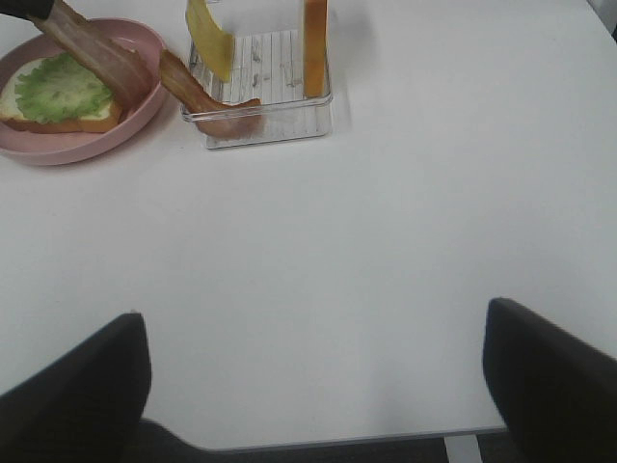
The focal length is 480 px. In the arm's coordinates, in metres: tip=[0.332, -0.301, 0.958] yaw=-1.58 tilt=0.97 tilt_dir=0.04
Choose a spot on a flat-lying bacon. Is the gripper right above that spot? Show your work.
Flat-lying bacon: at (120, 69)
Where the gripper would land: below the image
Error right in the image ≈ -0.186 m
Error up in the image ≈ 0.342 m
Image right, in the arm's axes = (cos(yaw), sin(yaw)) = (cos(-1.58), sin(-1.58)) = (-0.009, -1.000)
Image up, in the arm's axes = (-sin(yaw), cos(yaw)) = (1.000, -0.009)
Move = error right * image right + error up * image up = -0.186 * (-0.009, -1.000) + 0.342 * (1.000, -0.009) = (0.344, 0.183) m
New position = tip + move = (0.332, -0.301) + (0.344, 0.183) = (0.676, -0.118) m
Distance to move = sqrt(0.344^2 + 0.183^2) = 0.390 m
Lined up (within 0.02 m)? 0.390 >= 0.02, so no
